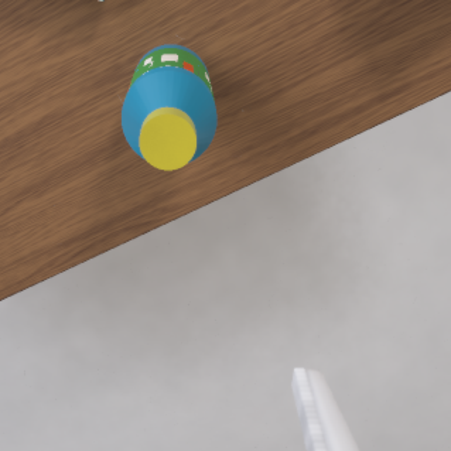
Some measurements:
- the bottle separation from fingertips (cm): 18
- the point at (x=157, y=211) fingertip range (cm): 32
- the point at (x=226, y=58) offset left or right of the fingertips (cm): right by 3
- required vertical end effector shift to the point at (x=226, y=58), wrist frame (cm): up by 3
- jaw tips to the point at (x=226, y=58) forward along the tool axis (cm): 30
